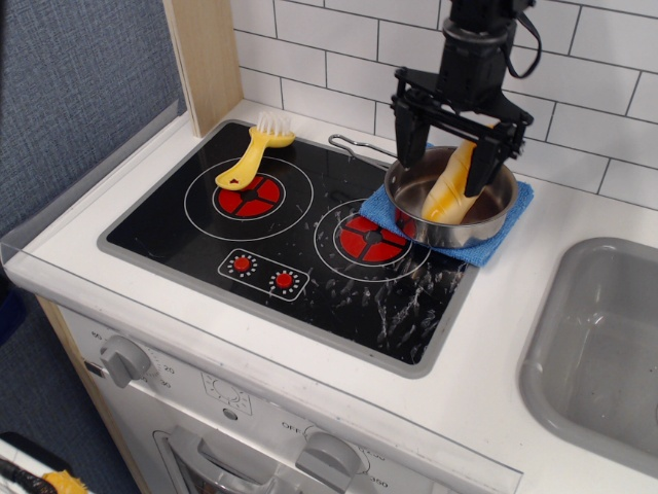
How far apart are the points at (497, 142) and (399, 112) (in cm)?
7.5
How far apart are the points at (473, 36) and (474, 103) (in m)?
0.045
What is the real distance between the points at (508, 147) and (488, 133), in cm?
1.6
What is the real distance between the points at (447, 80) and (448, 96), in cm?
1.0
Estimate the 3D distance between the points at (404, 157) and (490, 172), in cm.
6.9
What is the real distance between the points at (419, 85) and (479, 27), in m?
0.062
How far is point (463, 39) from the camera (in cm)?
37.6
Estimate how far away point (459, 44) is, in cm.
38.0
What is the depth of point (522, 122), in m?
0.395
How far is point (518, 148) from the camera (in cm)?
40.8
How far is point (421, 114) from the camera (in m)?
0.443
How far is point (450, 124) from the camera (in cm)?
43.1
